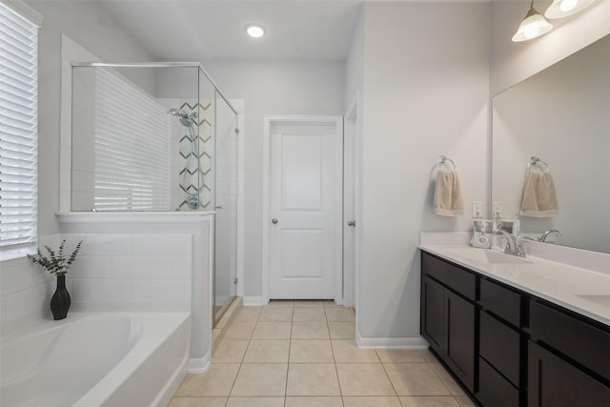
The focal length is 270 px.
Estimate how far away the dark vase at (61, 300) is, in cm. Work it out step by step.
Edge pixels: (60, 274), (60, 320)
Physical size: about 27.4 cm
Size in the image = 320 - 274 = 46 px
Depth = focal length * physical size / size in the image = 270 * 27.4 / 46 = 160.8 cm
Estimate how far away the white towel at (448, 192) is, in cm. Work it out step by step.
Edge pixels: (448, 169), (448, 216)
Physical size: about 35.0 cm
Size in the image = 216 - 169 = 47 px
Depth = focal length * physical size / size in the image = 270 * 35.0 / 47 = 201.1 cm
